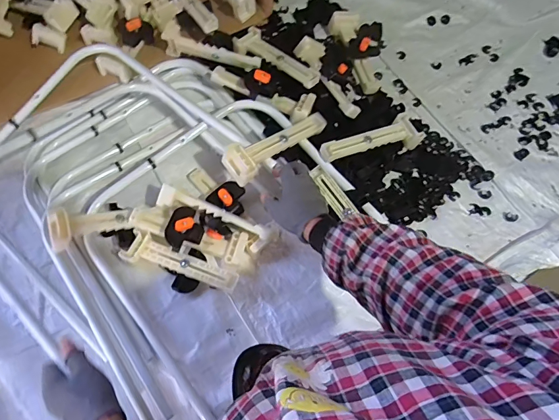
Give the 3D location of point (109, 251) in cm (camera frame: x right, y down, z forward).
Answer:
(-29.6, 7.2, 65.5)

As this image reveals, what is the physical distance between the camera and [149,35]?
2.618ft

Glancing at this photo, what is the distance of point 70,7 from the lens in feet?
2.532

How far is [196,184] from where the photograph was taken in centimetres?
72.4

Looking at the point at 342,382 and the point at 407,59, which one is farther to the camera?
the point at 407,59

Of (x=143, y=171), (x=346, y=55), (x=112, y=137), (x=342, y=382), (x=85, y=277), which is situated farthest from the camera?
(x=346, y=55)

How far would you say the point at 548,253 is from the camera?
714 mm

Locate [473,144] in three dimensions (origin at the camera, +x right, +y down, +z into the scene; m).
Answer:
(0.383, -0.129, 0.811)

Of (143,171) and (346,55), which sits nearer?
(143,171)

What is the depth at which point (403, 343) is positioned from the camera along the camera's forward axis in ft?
0.926

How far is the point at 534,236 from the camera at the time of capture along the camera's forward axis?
28.78 inches

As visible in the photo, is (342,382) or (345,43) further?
(345,43)

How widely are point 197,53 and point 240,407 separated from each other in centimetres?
70.3

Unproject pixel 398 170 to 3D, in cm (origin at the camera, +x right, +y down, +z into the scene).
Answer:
(22.4, -7.5, 76.5)

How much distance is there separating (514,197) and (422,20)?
0.461 metres

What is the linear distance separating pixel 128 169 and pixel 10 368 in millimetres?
370

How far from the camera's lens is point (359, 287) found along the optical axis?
1.504 feet

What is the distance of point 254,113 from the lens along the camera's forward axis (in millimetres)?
760

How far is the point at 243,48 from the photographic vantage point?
79.7 cm

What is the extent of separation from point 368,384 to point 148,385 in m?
0.430

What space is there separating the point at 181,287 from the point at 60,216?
223mm

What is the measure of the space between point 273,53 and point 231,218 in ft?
1.165

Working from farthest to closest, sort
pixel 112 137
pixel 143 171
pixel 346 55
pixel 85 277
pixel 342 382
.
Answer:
pixel 346 55, pixel 112 137, pixel 143 171, pixel 85 277, pixel 342 382
